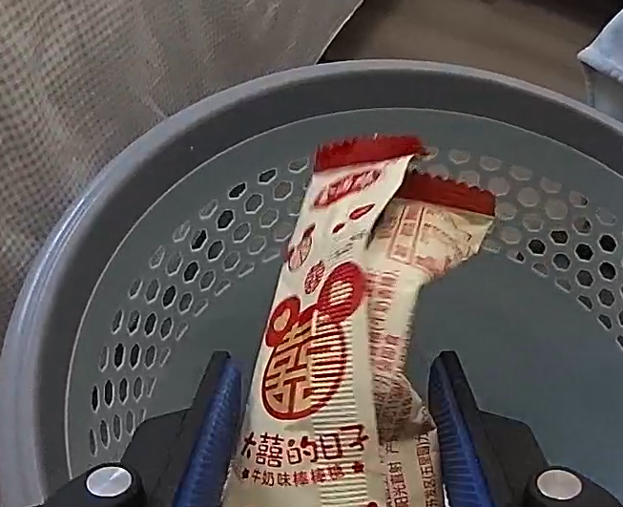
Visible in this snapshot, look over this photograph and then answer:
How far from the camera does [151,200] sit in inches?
7.50

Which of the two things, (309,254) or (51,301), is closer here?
(309,254)

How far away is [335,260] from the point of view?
109 millimetres

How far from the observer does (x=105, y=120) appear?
1.323 ft

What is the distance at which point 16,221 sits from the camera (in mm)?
339

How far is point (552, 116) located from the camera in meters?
0.23

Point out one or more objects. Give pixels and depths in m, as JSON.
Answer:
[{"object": "round grey perforated plastic basket", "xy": [102, 256], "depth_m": 0.172}]

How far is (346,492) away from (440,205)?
6.1 cm

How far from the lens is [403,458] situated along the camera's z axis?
0.10m

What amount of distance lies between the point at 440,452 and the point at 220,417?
40mm

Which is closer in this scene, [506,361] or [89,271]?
[89,271]

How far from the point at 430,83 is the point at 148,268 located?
5.22 inches

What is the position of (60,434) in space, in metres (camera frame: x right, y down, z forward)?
(-0.065, 0.047, 0.136)

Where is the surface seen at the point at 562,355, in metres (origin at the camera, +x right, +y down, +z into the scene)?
(0.127, 0.053, 0.277)

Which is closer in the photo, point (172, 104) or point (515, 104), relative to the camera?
point (515, 104)

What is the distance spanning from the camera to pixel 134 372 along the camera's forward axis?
0.21m

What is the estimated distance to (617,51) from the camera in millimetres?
533

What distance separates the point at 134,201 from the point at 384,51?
97.4 centimetres
